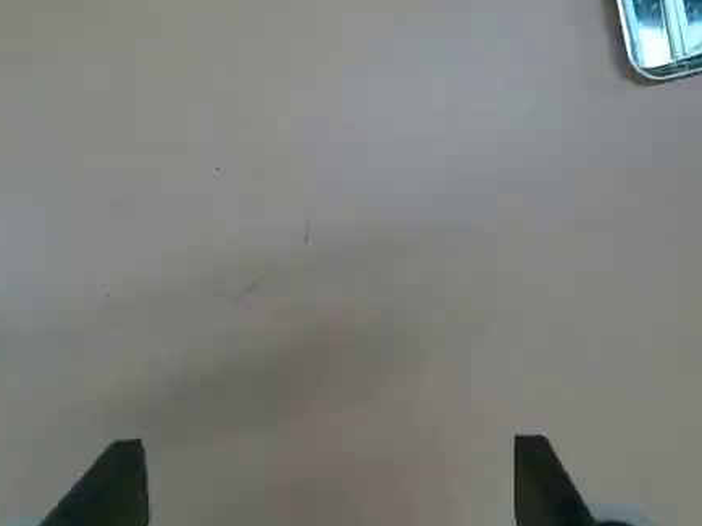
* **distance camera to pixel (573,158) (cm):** 52.7
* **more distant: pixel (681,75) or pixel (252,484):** pixel (252,484)
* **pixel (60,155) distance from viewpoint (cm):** 55.2
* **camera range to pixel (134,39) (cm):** 53.3
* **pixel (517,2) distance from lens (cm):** 51.0
